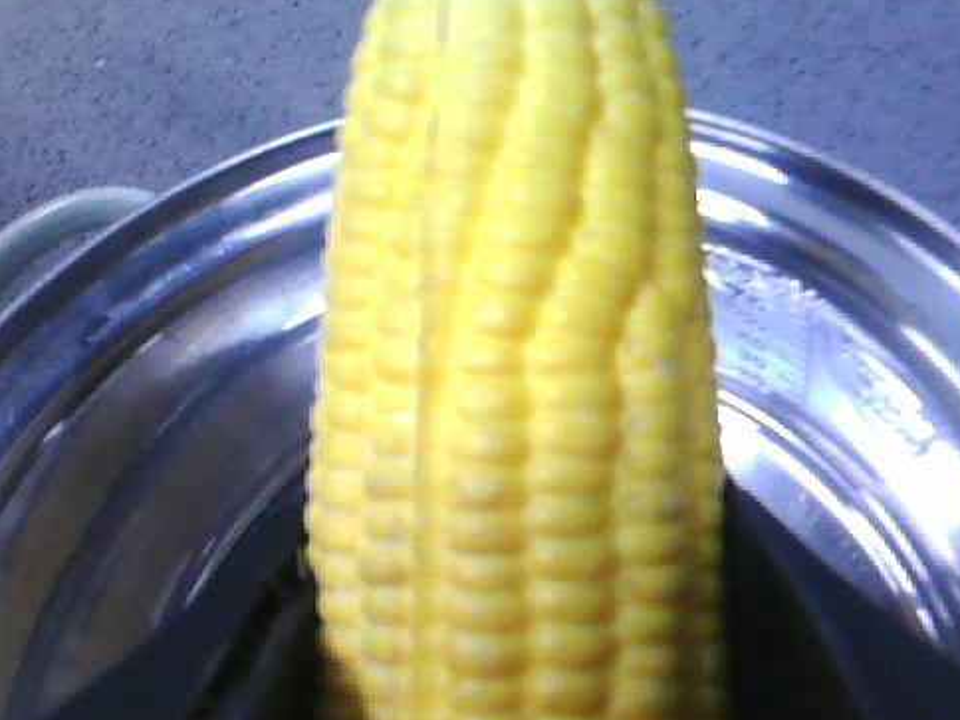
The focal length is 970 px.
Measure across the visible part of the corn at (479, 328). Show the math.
True size ≈ 3.7 cm
Endpoints: (324, 333), (709, 323)
Apparent size = √((709 - 324)² + (333 - 323)²) = 385 px
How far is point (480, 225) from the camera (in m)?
0.09
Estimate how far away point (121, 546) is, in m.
0.22
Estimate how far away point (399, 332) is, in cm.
8.8
